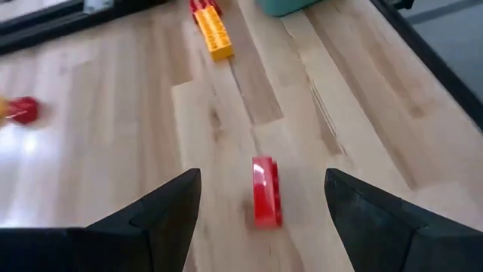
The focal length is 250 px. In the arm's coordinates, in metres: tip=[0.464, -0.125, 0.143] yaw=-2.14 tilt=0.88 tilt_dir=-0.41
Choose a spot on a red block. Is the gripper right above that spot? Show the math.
Red block: at (267, 204)
Where the gripper would land: (282, 233)
Gap right in the picture ≈ -0.011 m
Gap up in the picture ≈ 0.021 m
Picture right, in the arm's axes = (cos(yaw), sin(yaw)) = (cos(-2.14), sin(-2.14)) = (-0.539, -0.842)
Picture up, in the arm's axes = (-sin(yaw), cos(yaw)) = (0.842, -0.539)
Move = gap right × picture right + gap up × picture up = -0.011 × (-0.539, -0.842) + 0.021 × (0.842, -0.539) = (0.024, -0.002) m
Target = tip + move = (0.464, -0.125) + (0.024, -0.002) = (0.488, -0.127) m
Length of the move = √(0.024² + (-0.002)²) = 0.024 m
Lined up (within 0.02 m)? 0.024 ≥ 0.02, so no
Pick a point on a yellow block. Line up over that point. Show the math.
Yellow block: at (216, 38)
Where the gripper would land: (282, 233)
Gap right in the picture ≈ -0.071 m
Gap up in the picture ≈ 0.255 m
Picture right, in the arm's axes = (cos(yaw), sin(yaw)) = (cos(-2.14), sin(-2.14)) = (-0.539, -0.842)
Picture up, in the arm's axes = (-sin(yaw), cos(yaw)) = (0.842, -0.539)
Move = gap right × picture right + gap up × picture up = -0.071 × (-0.539, -0.842) + 0.255 × (0.842, -0.539) = (0.253, -0.078) m
Target = tip + move = (0.464, -0.125) + (0.253, -0.078) = (0.717, -0.203) m
Length of the move = √(0.253² + (-0.078)²) = 0.265 m
Lined up already (within 0.02 m)? 0.265 ≥ 0.02, so no
